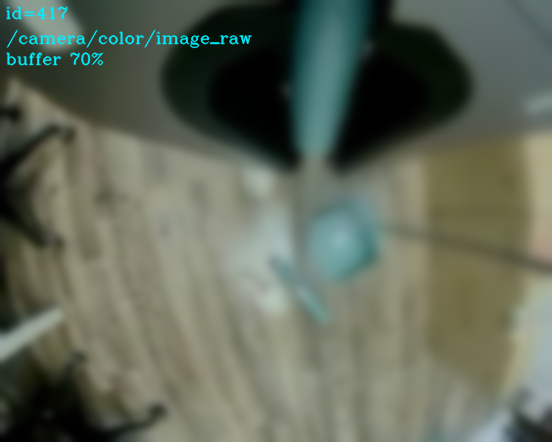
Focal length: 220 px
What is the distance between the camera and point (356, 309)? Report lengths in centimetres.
77.3 centimeters
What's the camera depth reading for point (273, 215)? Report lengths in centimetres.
75.2 centimeters
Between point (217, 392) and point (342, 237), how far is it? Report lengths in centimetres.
77.5 centimeters
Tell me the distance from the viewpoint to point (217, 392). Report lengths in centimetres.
69.8 centimeters
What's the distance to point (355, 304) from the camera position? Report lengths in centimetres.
77.3 centimeters
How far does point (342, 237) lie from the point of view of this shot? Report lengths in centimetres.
76.5 centimeters
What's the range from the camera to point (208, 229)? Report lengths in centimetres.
72.8 centimeters
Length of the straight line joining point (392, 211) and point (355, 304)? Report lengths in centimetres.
39.6 centimeters
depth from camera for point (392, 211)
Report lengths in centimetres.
80.7 centimeters
